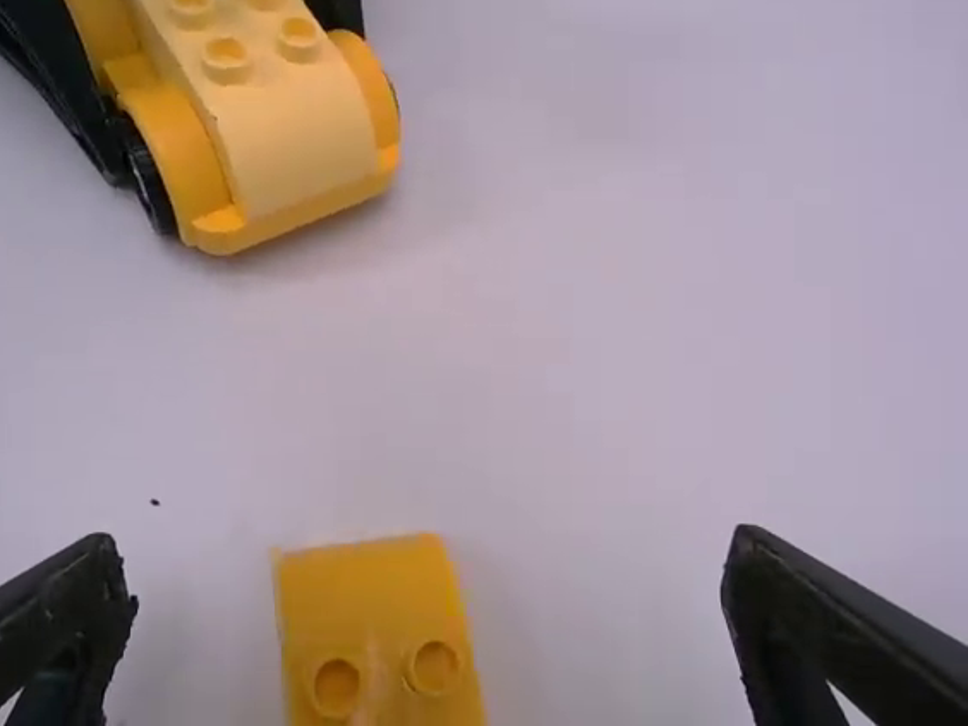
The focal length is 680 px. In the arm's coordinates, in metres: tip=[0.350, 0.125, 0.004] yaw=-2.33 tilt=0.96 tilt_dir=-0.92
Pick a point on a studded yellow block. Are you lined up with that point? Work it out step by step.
Studded yellow block: at (371, 613)
Going straight down, the gripper lands at: (398, 588)
Gap right in the image ≈ -0.004 m
Gap up in the image ≈ -0.004 m
Image right, in the arm's axes = (cos(yaw), sin(yaw)) = (cos(-2.33), sin(-2.33)) = (-0.688, -0.725)
Image up, in the arm's axes = (-sin(yaw), cos(yaw)) = (0.725, -0.688)
Move = gap right × image right + gap up × image up = -0.004 × (-0.688, -0.725) + (-0.004) × (0.725, -0.688) = (0.000, 0.006) m
Target = tip + move = (0.350, 0.125) + (0.000, 0.006) = (0.350, 0.131) m
Length of the move = √(0.000² + 0.006²) = 0.006 m
Lined up (within 0.02 m)? 0.006 < 0.02, so yes
